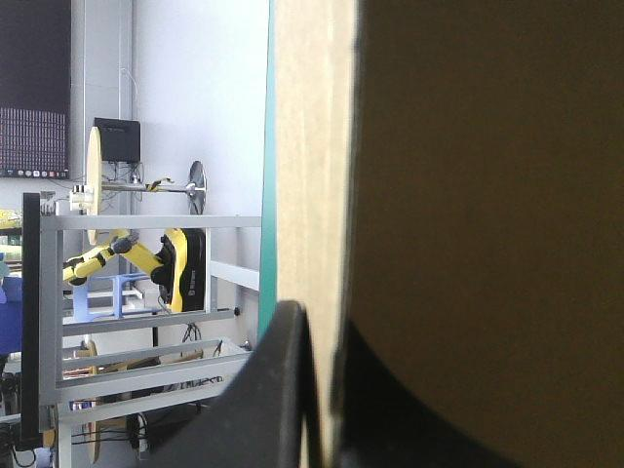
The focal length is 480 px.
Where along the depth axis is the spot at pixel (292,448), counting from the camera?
0.06 m
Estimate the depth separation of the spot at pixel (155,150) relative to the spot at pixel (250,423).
3.71 m
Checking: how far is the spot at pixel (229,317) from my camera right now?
2.44 m
